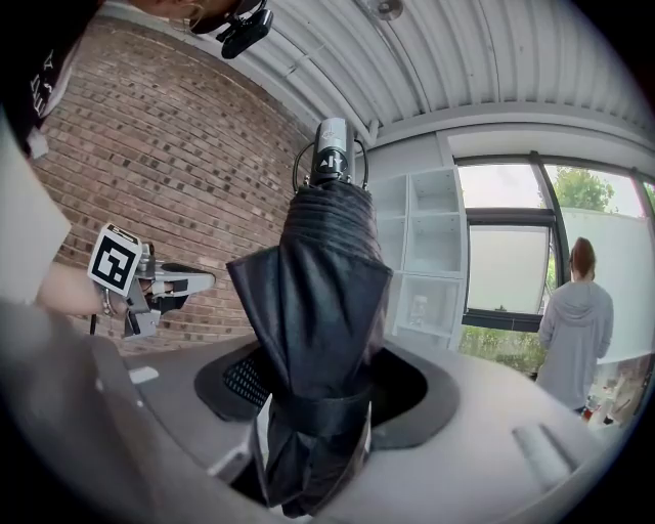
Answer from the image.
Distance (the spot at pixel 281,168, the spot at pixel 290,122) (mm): 470
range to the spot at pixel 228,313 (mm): 853
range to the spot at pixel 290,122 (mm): 1044
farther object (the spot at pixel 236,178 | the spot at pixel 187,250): spot at pixel 236,178
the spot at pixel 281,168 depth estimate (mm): 1057
